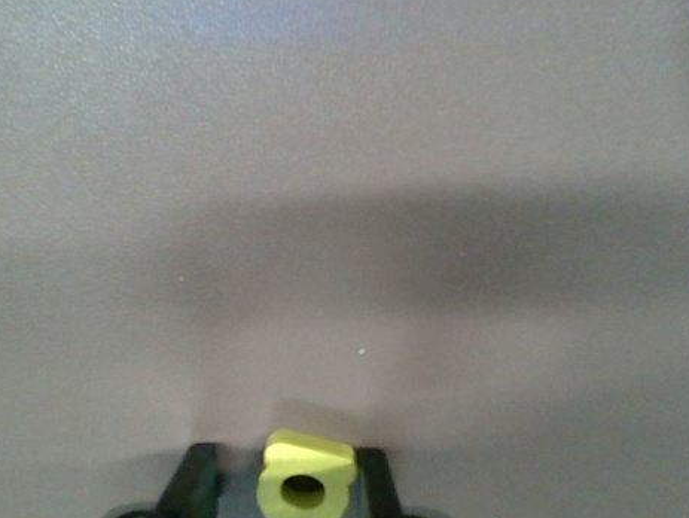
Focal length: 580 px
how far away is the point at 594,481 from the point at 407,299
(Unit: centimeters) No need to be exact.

Just about 7 cm.

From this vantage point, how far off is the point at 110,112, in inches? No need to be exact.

About 5 in from the camera.

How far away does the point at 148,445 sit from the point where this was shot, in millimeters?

The point at 148,445 sits about 151 mm away.

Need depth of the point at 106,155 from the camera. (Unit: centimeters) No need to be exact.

13 cm.

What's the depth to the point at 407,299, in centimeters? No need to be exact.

That's 14 cm.

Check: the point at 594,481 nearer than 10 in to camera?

Yes

